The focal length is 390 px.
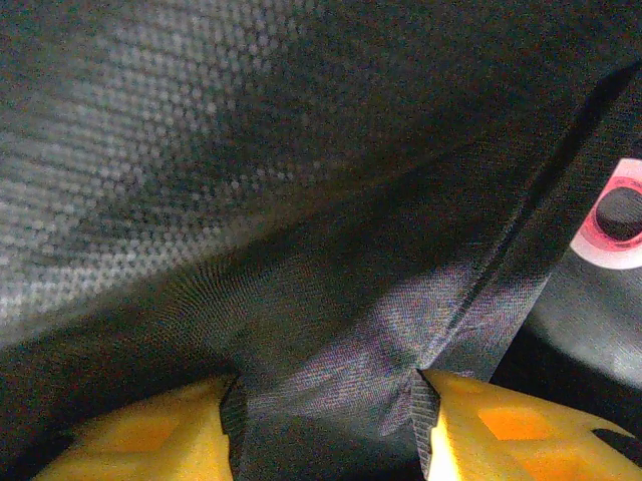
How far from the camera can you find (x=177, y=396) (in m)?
0.077

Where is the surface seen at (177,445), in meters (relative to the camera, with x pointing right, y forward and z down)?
(-0.023, 0.060, 0.032)

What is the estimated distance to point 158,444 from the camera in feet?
0.209

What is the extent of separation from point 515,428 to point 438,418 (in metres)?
0.014

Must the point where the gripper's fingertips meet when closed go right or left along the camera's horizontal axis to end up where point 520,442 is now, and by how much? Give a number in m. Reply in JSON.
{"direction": "right", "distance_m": 0.029}

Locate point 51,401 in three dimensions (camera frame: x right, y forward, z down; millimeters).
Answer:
(-49, 69, 29)

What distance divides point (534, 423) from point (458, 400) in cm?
1.3

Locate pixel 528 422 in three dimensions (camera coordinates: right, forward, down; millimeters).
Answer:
(37, 70, 33)

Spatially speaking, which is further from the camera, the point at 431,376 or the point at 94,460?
the point at 431,376

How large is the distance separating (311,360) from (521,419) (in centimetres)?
5.4

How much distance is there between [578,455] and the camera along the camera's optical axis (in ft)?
0.190

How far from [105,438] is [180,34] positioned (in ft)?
0.203

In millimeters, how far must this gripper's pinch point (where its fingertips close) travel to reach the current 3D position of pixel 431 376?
24

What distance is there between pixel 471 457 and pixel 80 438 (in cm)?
6.2

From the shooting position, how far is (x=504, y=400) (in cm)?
7.3

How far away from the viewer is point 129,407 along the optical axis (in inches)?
2.88

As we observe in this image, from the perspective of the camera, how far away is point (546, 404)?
2.79 inches

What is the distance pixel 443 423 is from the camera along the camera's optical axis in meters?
0.070

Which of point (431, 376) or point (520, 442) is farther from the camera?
point (431, 376)

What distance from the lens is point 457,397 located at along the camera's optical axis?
0.245 ft

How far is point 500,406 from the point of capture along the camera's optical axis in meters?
0.071

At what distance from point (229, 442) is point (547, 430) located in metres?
0.062

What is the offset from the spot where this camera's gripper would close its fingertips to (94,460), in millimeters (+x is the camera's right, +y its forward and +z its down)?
(-35, -36, -3)
